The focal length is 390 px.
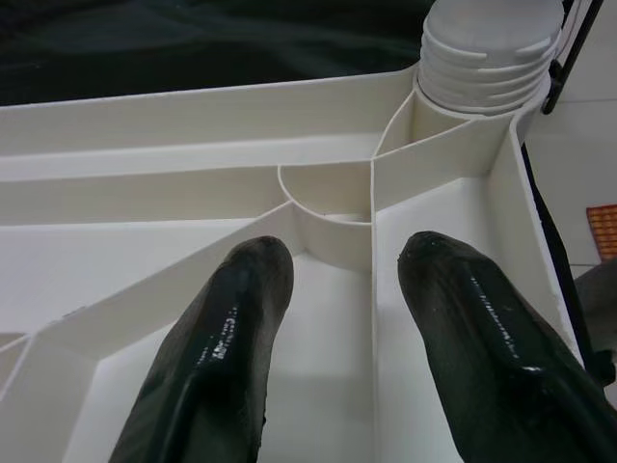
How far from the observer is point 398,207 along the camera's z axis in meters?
0.173

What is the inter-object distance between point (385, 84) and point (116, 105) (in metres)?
0.143

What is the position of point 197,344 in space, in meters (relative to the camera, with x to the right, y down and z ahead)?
(-0.018, 0.018, 0.060)

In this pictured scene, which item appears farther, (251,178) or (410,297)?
(251,178)

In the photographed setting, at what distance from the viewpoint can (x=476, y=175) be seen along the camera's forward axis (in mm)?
173

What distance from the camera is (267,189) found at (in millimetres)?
170

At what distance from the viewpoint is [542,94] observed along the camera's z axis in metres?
0.152

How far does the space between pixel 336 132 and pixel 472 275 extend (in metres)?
0.150

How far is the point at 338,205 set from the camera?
173 mm

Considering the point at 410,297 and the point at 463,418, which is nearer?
the point at 463,418

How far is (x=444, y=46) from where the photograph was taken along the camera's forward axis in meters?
0.146

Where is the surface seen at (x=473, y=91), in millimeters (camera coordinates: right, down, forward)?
(63, -53, 151)

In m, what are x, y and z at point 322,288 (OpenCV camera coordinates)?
(0.004, 0.024, 0.156)

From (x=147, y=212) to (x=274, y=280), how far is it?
0.137 metres

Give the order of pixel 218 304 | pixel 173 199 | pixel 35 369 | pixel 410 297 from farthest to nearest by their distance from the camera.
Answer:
pixel 173 199, pixel 35 369, pixel 410 297, pixel 218 304

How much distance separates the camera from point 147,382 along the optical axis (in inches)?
2.41

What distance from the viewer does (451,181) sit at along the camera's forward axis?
175mm

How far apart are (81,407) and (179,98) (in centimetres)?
15.0

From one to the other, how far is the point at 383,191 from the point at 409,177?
0.041ft

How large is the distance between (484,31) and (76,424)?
20.6 cm

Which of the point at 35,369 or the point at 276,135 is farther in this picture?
the point at 276,135

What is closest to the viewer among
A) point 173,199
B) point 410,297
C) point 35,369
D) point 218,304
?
point 218,304

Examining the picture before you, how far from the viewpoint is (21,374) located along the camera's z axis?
0.129m
